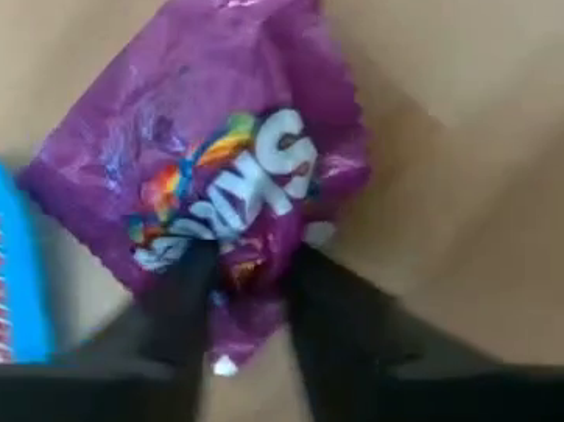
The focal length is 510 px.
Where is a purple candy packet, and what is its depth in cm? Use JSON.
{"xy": [206, 147], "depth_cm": 8.6}
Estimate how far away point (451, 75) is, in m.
0.10
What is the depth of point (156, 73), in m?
0.09
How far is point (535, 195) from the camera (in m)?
0.10
